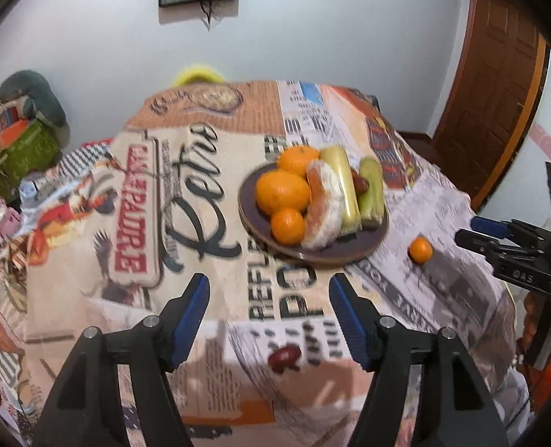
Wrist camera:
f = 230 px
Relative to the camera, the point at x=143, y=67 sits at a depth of 32.7 in.
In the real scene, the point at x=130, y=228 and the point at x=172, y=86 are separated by 45.3 in, point to point.
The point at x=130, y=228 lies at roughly 8.8 in from the camera.
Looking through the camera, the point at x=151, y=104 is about 15.5 in away.
